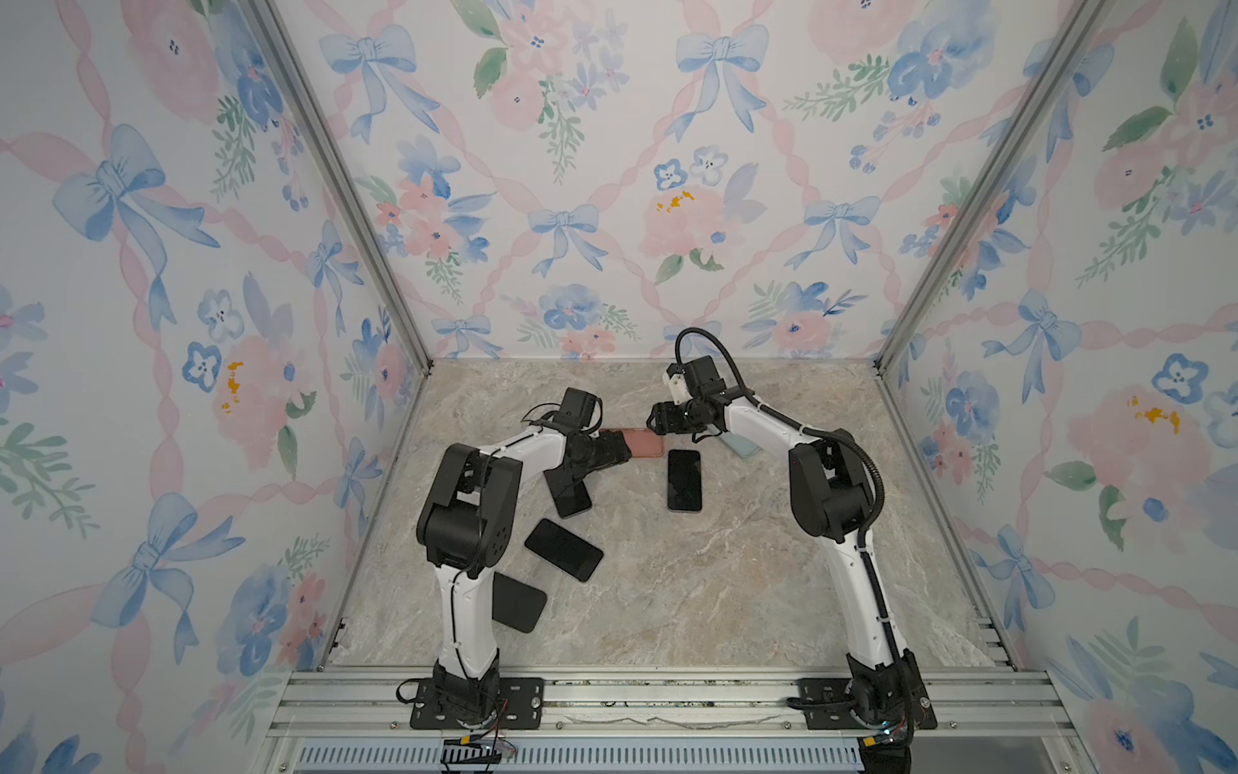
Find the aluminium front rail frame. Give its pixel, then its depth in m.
(694, 711), 0.759 m
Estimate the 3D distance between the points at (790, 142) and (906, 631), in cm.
88.7
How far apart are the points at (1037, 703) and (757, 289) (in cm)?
89.7
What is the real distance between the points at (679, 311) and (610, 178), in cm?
34.8
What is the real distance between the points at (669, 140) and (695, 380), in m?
0.434
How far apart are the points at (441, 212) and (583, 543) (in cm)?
71.1
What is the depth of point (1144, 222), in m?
0.639
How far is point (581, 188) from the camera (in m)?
0.932
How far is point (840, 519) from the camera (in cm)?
63.8
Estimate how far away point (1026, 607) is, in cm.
82.6
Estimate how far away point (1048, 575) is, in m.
0.783
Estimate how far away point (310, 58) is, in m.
0.762
